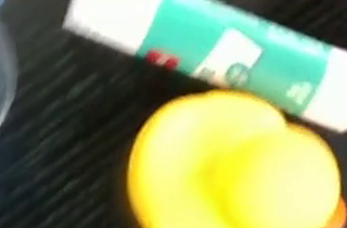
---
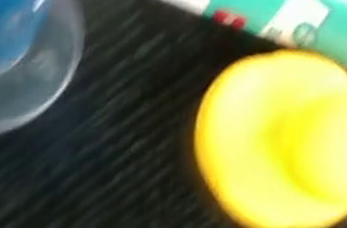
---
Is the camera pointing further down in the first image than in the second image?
no

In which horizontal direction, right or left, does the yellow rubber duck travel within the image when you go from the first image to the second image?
right

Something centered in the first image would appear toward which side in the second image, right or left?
right

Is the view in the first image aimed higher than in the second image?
yes

